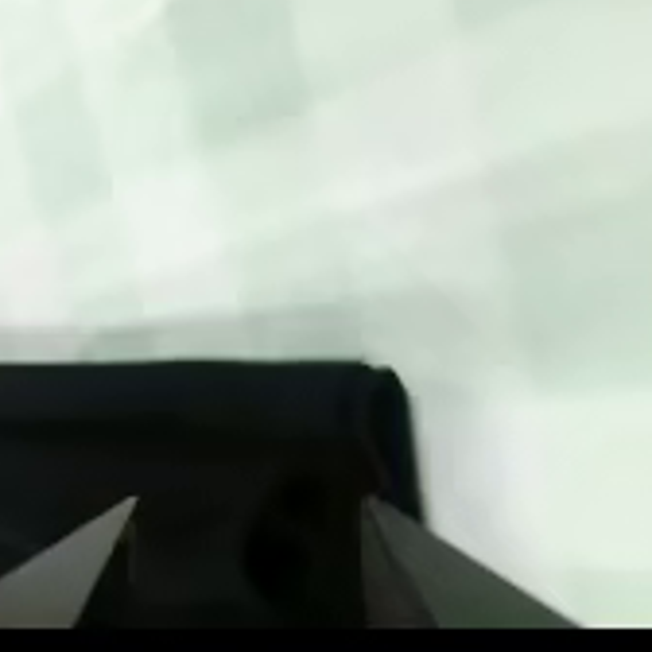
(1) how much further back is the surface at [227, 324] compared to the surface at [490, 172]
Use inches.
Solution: Around 2.3 inches deeper.
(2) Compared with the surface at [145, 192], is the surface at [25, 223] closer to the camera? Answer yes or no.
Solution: No
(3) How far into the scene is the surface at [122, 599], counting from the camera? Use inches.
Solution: 6.8 inches or so.
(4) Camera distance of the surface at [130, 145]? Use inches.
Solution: It's roughly 9.9 inches from the lens.
